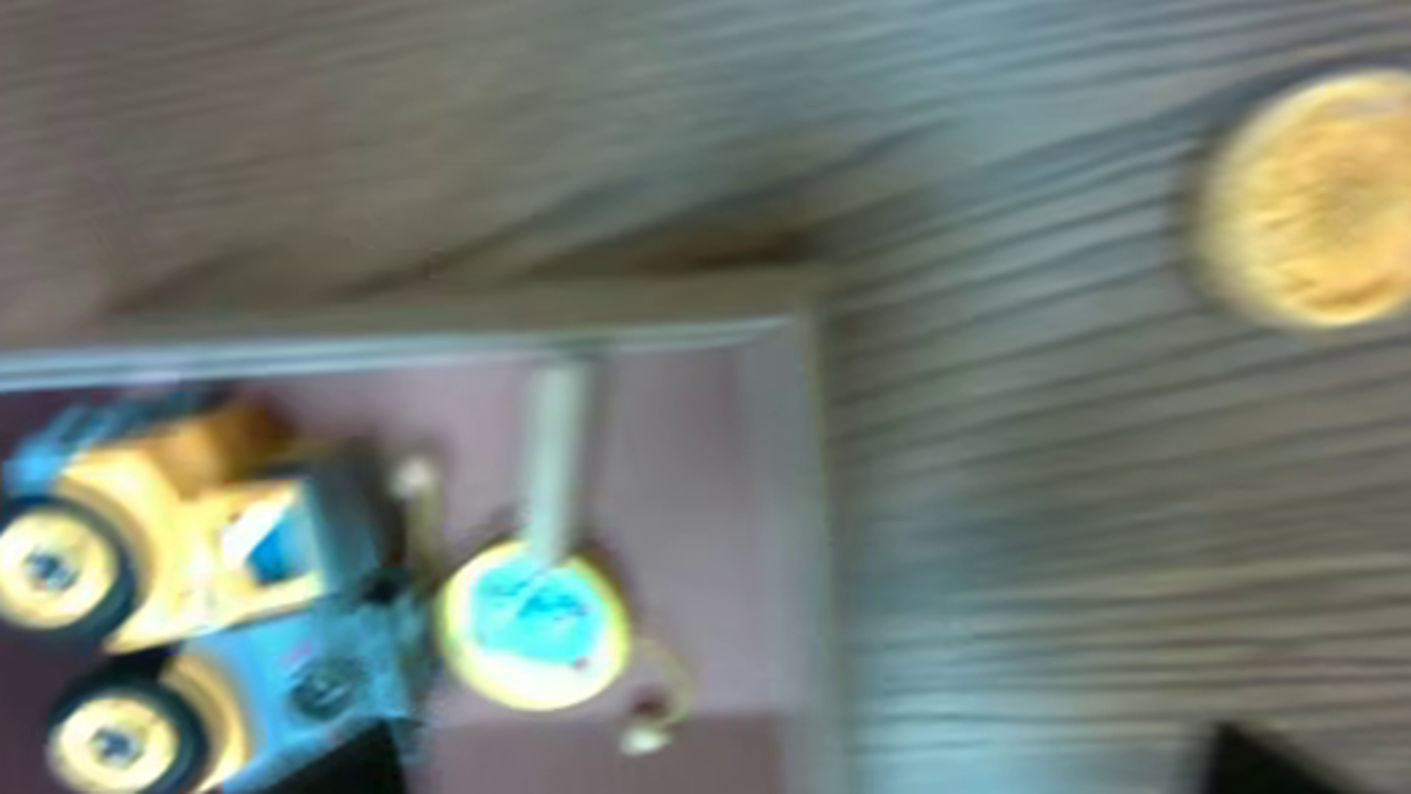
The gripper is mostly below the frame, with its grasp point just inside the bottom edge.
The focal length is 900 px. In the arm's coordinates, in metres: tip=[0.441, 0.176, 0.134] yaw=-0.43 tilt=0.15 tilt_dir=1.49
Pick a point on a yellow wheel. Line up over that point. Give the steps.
Yellow wheel: pixel (53, 561)
Where the gripper would land: (819, 424)
Gap right in the image ≈ -0.157 m
Gap up in the image ≈ -0.017 m
Image right, in the arm's axes = (cos(yaw), sin(yaw)) = (cos(-0.43), sin(-0.43)) = (0.909, -0.417)
Image up, in the arm's axes = (-sin(yaw), cos(yaw)) = (0.417, 0.909)
Move = gap right × image right + gap up × image up = -0.157 × (0.909, -0.417) + (-0.017) × (0.417, 0.909) = (-0.150, 0.050) m
Goal = tip + move = (0.441, 0.176) + (-0.150, 0.050) = (0.291, 0.226) m
Length of the move = √((-0.150)² + 0.050²) = 0.158 m
Lined up already (within 0.02 m)? 0.158 ≥ 0.02, so no
